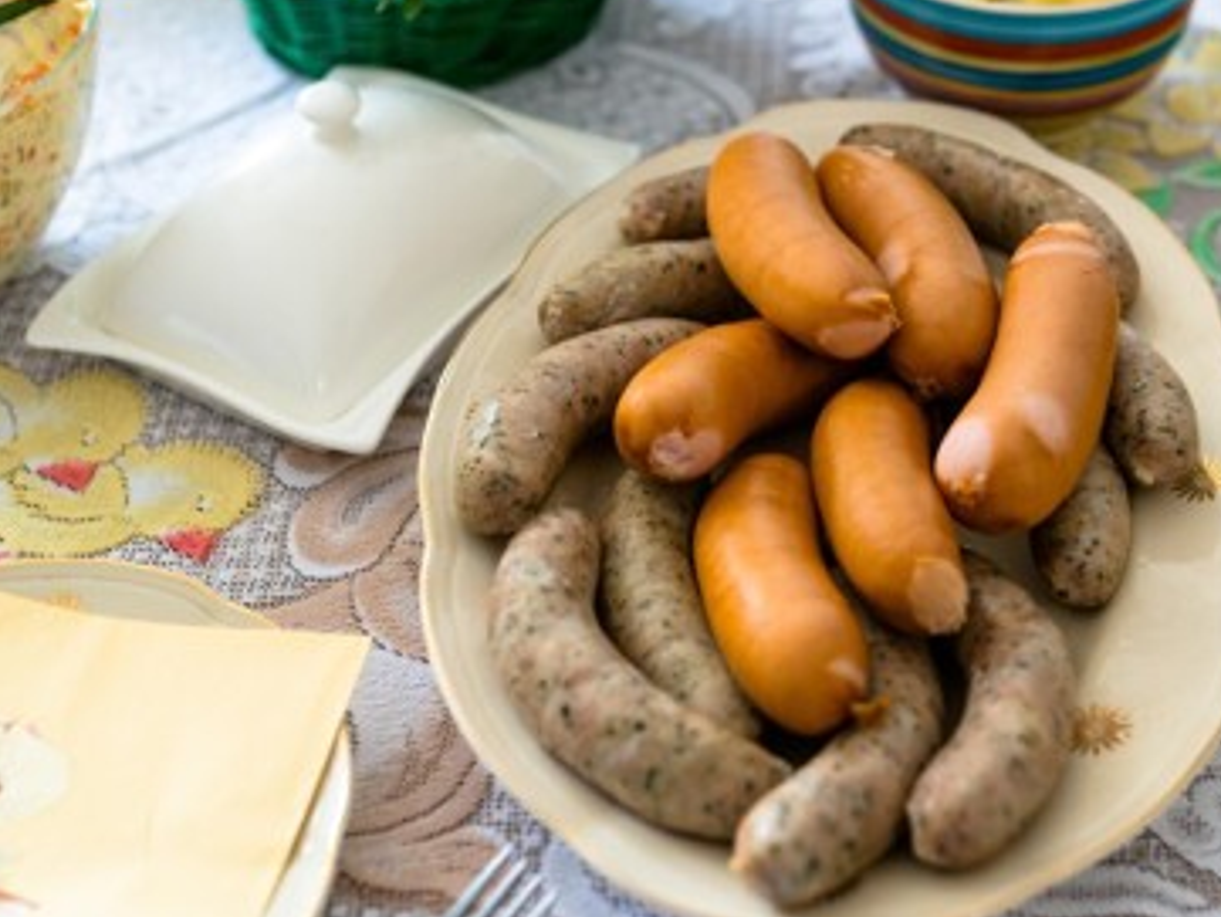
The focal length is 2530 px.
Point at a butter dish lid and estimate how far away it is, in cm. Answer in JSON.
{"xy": [333, 252], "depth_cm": 79.4}
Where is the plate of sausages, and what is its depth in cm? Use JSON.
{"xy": [847, 522], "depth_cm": 67.4}
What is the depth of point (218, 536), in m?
0.753
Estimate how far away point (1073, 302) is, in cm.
71.5
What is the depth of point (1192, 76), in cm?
95.7
